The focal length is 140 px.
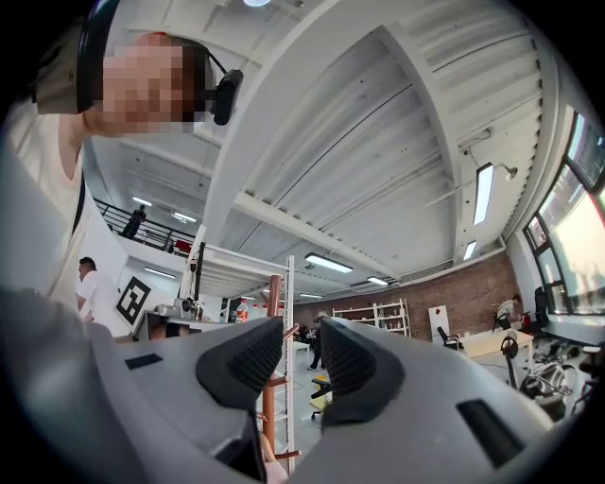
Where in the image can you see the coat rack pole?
(268,408)

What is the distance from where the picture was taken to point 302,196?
1.643 meters

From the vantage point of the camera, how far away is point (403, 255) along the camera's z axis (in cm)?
305.0

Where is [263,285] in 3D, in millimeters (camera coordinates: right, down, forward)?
(-327, 338, 1145)

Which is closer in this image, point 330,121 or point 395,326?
point 330,121

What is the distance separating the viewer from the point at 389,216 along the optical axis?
1.896 m

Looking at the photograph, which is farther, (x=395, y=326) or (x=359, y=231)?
(x=395, y=326)

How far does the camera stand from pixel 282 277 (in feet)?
3.085

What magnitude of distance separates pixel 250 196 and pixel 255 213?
22.4 centimetres

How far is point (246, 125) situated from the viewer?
0.727 metres

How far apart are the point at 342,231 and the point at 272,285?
2033 millimetres

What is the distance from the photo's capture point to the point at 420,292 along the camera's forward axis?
386.5 cm

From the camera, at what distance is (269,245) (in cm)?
261.9

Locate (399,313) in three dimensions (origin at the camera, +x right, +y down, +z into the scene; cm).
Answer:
(331.2, 234.6, 403.2)

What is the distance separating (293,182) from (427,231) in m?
2.586

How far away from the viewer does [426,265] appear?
365.6 cm

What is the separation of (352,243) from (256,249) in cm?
185.4

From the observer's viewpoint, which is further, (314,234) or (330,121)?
(314,234)
